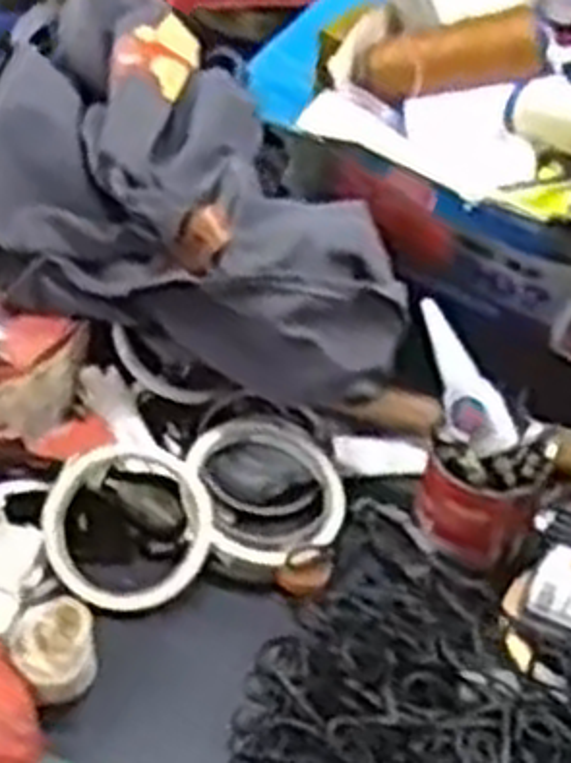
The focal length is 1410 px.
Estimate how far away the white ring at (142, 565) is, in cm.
77.9
